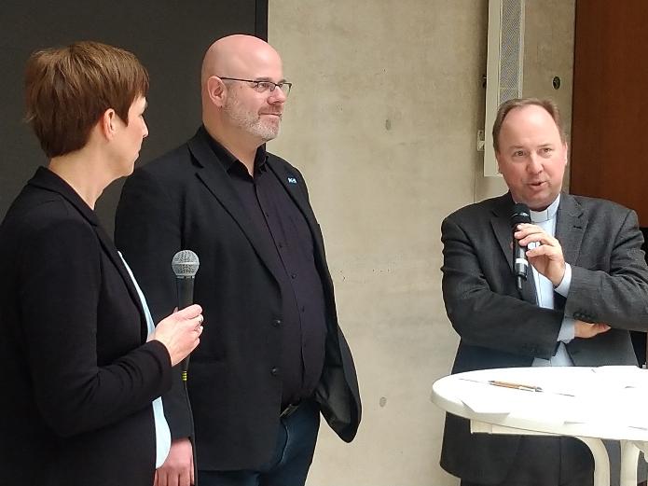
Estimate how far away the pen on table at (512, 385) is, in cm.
221.9
